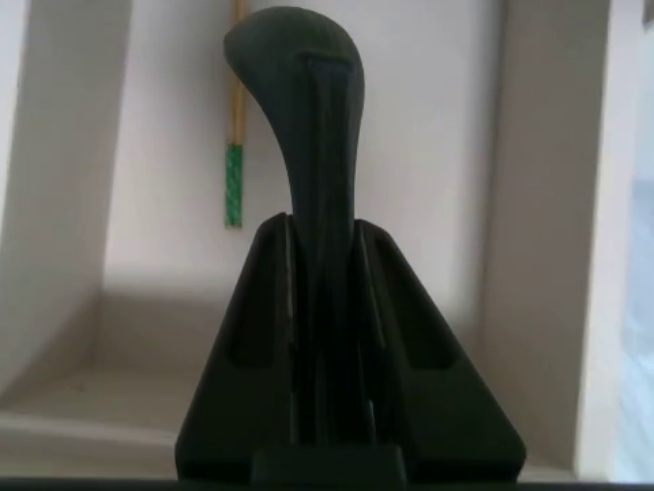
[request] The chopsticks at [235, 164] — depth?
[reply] 39 centimetres
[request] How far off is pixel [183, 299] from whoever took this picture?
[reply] 39 centimetres
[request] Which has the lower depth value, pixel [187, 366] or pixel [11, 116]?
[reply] Pixel [11, 116]
